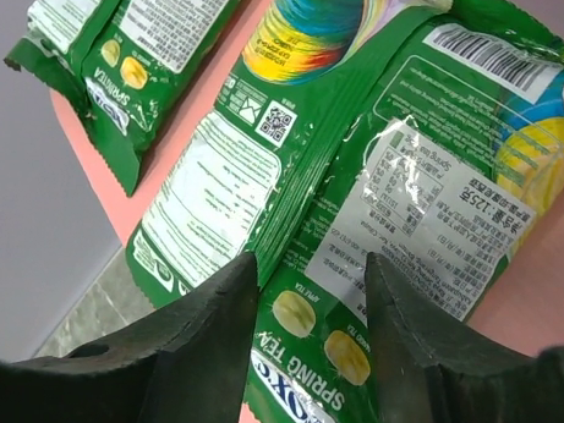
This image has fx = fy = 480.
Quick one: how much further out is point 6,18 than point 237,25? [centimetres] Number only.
26.6
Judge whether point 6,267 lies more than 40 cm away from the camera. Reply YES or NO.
YES
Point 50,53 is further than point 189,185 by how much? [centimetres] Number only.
9.4
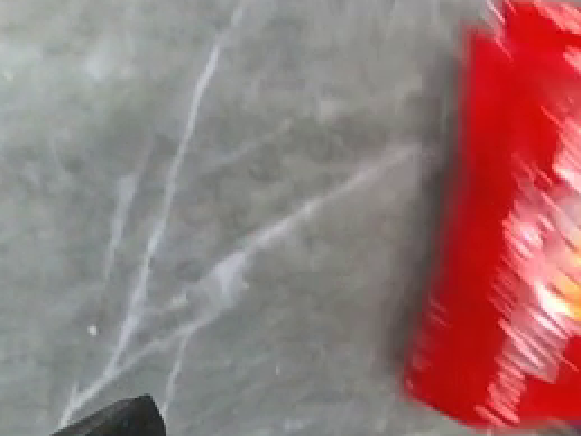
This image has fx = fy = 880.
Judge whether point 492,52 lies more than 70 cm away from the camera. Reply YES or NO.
NO
